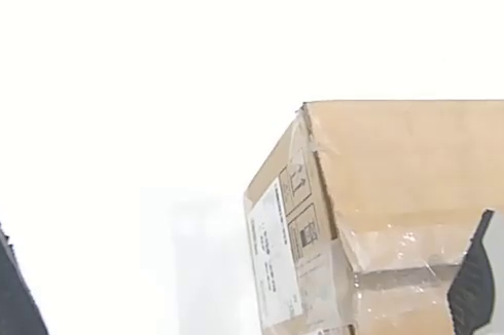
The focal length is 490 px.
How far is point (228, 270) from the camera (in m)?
0.439
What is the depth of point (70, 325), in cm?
39.2
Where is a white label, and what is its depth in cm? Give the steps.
Pixel: (266, 222)
Endpoints: (261, 197), (282, 320)
Span in pixels = √((282 − 261)² + (320 − 197)²) = 125 px
Real span ≈ 10.0 cm
Distance = focal length × real span ÷ span in pixels = 490 × 10.0 ÷ 125 = 39.2 cm
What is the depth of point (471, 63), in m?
0.599
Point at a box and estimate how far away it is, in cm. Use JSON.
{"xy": [366, 203], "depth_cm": 30.3}
